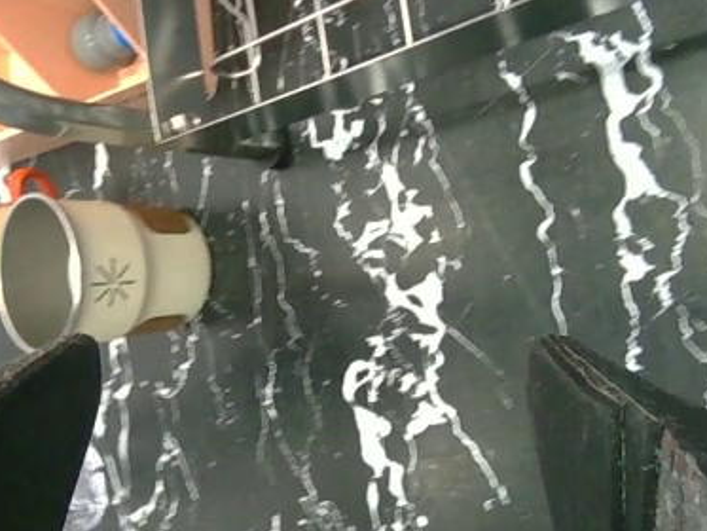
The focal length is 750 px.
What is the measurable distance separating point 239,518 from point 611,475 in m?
0.320

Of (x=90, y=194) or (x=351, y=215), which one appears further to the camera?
(x=90, y=194)

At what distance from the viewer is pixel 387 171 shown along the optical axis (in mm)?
325

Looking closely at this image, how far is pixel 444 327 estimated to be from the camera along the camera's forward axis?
309mm

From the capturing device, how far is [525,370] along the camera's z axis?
0.941ft

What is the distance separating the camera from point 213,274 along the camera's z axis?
39.9cm

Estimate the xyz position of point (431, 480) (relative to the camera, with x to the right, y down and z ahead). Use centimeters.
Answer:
(3.3, 9.1, 31.6)

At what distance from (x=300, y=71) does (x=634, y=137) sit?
16.4cm

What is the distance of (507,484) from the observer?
0.964 feet

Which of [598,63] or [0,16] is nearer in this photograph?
[598,63]

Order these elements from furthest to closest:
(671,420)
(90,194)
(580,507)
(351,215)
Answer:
(90,194) → (351,215) → (580,507) → (671,420)

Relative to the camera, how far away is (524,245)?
286 millimetres

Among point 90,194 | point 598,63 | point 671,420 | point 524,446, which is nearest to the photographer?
point 671,420

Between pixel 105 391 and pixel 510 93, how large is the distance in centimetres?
31.4

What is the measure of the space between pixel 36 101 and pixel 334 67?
0.134 m

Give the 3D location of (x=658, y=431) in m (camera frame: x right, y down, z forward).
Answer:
(0.038, 0.021, 0.092)

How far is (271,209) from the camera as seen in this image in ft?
1.213

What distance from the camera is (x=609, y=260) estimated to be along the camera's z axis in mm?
265

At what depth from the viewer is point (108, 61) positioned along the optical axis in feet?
1.368

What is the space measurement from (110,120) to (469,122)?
14.0cm

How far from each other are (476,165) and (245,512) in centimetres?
21.9

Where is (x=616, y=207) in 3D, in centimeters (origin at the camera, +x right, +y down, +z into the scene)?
(9.3, -2.0, 26.3)
